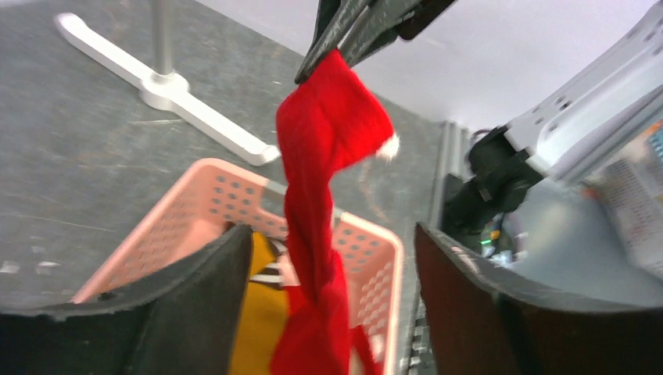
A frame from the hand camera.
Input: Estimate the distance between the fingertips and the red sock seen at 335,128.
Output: 44 mm.
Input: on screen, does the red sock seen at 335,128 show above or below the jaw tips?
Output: Above.
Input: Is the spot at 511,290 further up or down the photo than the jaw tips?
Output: Down.
